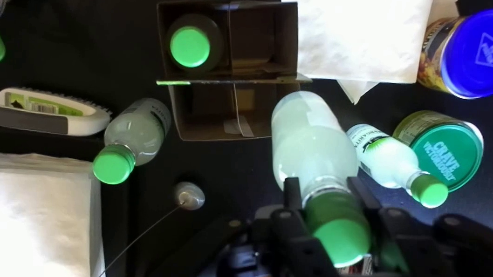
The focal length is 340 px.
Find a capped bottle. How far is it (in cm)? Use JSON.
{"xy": [190, 46], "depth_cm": 24.4}
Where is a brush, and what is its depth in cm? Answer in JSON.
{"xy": [51, 112], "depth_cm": 35.6}
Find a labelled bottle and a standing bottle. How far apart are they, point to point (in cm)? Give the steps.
Labelled bottle: pixel (384, 159), depth ~ 34.7 cm
Standing bottle: pixel (138, 130), depth ~ 29.9 cm
Difference in the image plane ~ 23.3 cm
Depth difference = 34.7 - 29.9 = 4.8 cm
Straight-line distance = sqrt(difference in the image plane**2 + depth difference**2) = sqrt(23.3**2 + 4.8**2) = 23.8 cm
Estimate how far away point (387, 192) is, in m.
0.478
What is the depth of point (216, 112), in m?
0.400
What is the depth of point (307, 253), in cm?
9.7
